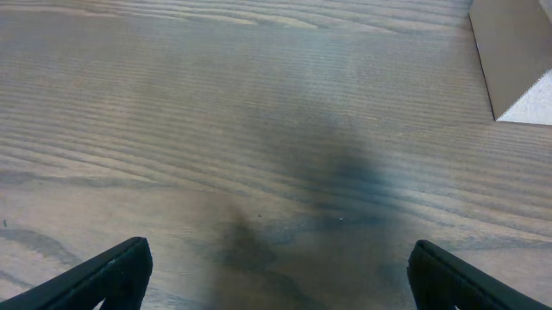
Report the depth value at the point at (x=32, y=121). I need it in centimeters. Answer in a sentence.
Measured from the camera, the point at (x=32, y=121) is 28.6 centimeters away.
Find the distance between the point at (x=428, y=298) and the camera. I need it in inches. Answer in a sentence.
The distance between the lens and the point at (x=428, y=298) is 3.3 inches.
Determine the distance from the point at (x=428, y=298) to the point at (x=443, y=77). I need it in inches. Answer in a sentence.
The distance of the point at (x=428, y=298) from the point at (x=443, y=77) is about 9.5 inches.
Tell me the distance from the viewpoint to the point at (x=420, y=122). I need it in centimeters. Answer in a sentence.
The z-distance from the camera to the point at (x=420, y=122) is 23.9 centimeters.
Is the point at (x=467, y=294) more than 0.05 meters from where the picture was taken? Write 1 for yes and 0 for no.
1
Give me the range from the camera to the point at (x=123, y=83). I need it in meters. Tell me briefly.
The depth of the point at (x=123, y=83) is 0.305 meters.
